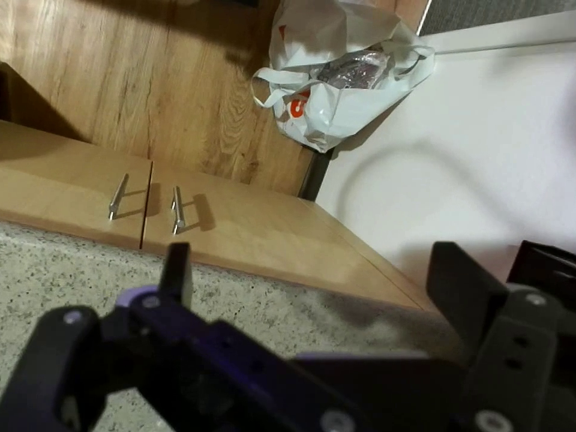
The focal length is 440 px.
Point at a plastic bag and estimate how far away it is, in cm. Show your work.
Location: (342, 120)
Opposite edges: (269, 45), (399, 101)
Size in the image = √((399 - 269)² + (101 - 45)²) = 142 px
Real size ≈ 31.8 cm
Distance from the camera = focal length × real size / size in the image = 440 × 31.8 / 142 = 98.5 cm
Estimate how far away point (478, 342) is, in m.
0.13
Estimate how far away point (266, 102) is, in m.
1.00
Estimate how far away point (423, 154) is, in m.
0.82
